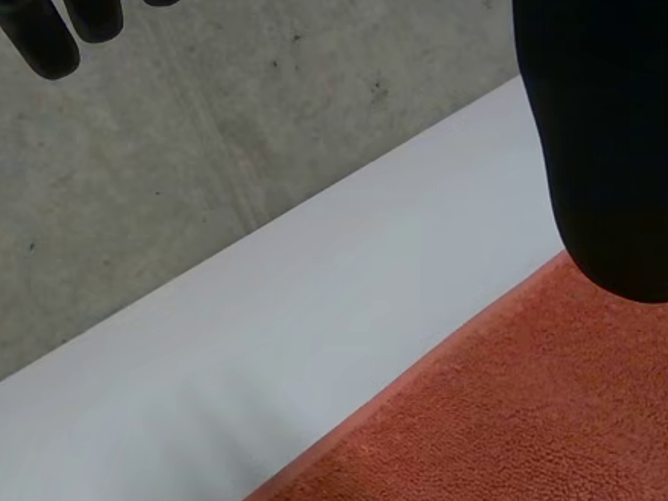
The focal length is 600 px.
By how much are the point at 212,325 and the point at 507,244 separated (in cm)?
22.7

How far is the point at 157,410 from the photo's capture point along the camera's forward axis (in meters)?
0.381

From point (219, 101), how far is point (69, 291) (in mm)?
246

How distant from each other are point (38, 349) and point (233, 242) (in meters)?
0.223

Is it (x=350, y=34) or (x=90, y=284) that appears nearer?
(x=90, y=284)

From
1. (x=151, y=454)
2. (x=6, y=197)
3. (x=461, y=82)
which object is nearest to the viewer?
(x=151, y=454)

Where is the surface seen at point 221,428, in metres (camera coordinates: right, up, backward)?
(-0.063, -0.099, -0.335)

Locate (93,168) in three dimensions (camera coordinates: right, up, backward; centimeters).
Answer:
(-23.4, 8.0, -55.9)

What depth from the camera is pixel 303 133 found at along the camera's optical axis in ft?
2.192

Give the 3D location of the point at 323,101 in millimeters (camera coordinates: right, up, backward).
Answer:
(-13, 170, -674)

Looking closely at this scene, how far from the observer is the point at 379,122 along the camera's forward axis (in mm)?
717

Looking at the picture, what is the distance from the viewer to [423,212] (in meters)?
0.500

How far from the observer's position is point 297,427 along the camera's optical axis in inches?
12.22

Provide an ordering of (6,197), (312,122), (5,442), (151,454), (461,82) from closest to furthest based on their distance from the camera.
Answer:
(151,454) → (5,442) → (6,197) → (312,122) → (461,82)

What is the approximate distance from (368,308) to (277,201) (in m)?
0.300

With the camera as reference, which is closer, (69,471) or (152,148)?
(69,471)

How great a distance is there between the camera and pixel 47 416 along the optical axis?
0.435 meters

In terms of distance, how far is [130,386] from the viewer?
0.428m

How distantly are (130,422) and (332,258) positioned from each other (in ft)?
0.656

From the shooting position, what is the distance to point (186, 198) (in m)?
0.611

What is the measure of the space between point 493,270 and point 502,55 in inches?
20.43

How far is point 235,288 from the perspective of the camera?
0.518 meters

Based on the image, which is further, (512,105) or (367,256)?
(512,105)
